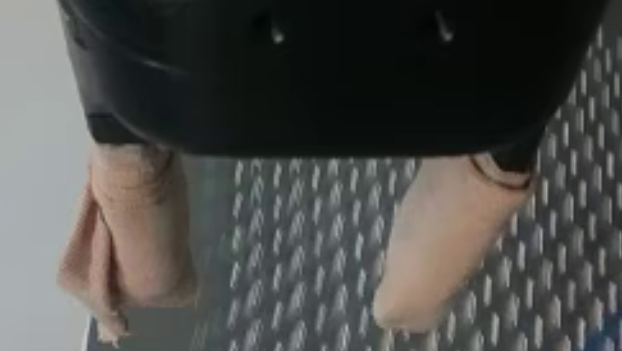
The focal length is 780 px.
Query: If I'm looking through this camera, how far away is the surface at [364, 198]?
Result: 0.397 metres
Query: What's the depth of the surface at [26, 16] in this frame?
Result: 0.456 metres
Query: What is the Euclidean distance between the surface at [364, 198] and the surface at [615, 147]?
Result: 0.148 metres
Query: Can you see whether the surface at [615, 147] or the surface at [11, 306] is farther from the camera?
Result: the surface at [615, 147]
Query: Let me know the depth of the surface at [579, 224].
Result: 0.404 metres
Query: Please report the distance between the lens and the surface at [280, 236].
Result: 0.376 metres
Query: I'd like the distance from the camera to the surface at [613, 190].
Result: 0.422 metres
